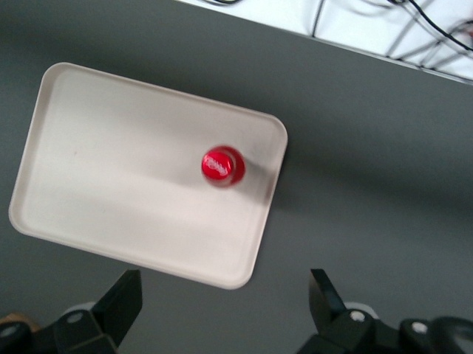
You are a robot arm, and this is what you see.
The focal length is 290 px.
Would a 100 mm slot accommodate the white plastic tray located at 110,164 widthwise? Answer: Nope.
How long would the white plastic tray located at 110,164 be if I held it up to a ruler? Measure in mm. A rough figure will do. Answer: 380 mm.
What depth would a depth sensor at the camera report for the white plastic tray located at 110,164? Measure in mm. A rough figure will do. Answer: 433 mm.
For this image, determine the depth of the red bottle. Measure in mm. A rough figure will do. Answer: 252 mm.
